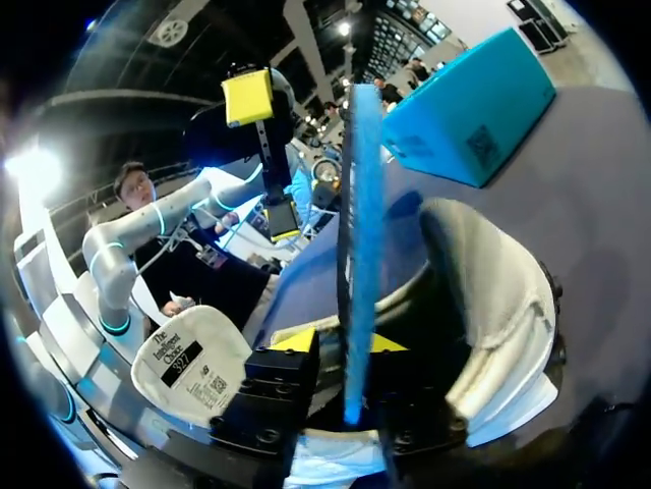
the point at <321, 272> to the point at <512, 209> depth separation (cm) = 35.2
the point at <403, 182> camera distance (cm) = 47.4
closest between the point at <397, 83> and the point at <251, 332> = point at <251, 332>
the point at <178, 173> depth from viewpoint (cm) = 497.9
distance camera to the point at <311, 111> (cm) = 579.9
